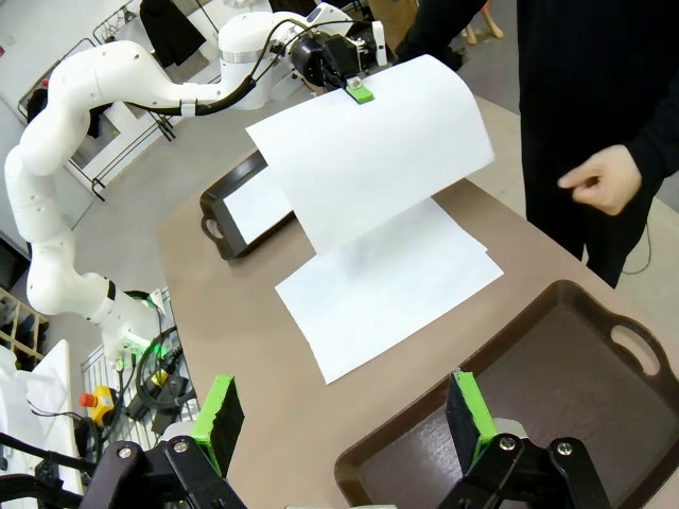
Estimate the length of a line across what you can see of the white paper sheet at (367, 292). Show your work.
True span: about 30.0 cm
Edges: (302, 331), (468, 234)
Span in the image = sqrt((468 - 302)^2 + (331 - 234)^2) = 192 px
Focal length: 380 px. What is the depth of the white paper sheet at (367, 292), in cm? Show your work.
Distance from the camera = focal length * true span / span in the image = 380 * 30.0 / 192 = 59.4 cm
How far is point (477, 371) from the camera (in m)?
0.441
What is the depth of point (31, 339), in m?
2.708
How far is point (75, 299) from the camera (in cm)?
72.9
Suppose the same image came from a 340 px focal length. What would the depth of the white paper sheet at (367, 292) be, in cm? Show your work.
Distance from the camera = focal length * true span / span in the image = 340 * 30.0 / 192 = 53.1 cm
